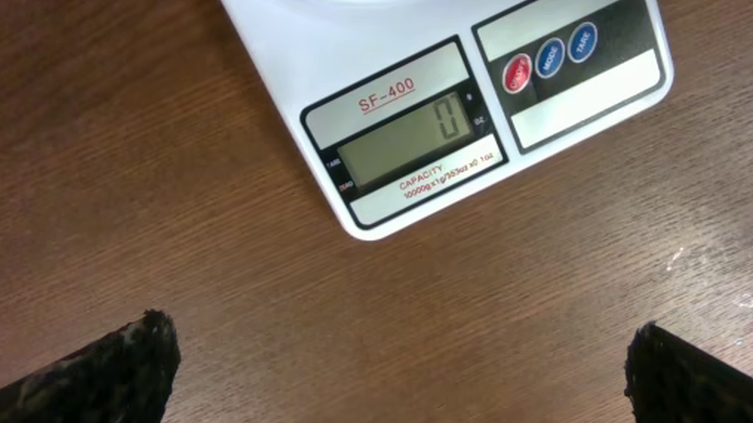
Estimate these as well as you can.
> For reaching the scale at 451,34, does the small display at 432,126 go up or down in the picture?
up
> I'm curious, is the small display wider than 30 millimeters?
no
